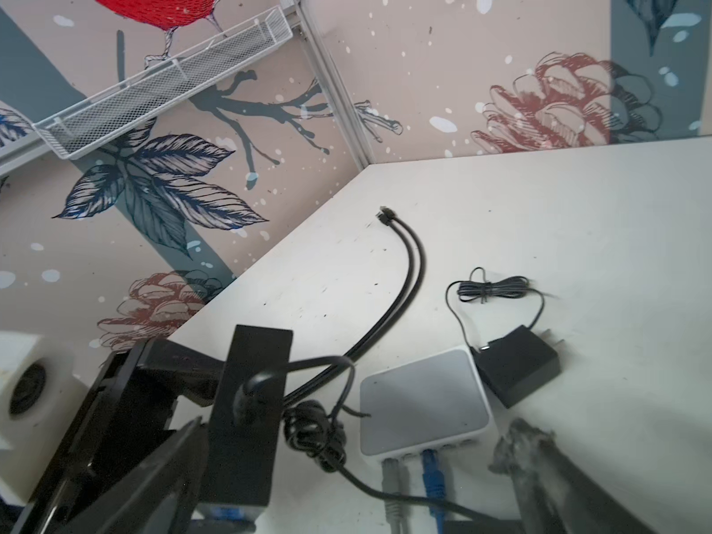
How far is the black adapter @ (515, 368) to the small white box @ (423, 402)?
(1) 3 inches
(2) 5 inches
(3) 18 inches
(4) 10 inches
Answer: 1
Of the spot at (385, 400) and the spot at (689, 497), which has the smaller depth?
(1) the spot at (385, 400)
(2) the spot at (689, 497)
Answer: 2
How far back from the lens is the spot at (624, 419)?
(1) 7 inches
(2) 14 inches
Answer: 1
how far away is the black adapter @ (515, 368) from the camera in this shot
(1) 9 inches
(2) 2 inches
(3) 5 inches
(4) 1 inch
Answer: 1
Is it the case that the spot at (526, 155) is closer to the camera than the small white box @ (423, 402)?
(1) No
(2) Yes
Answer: 1
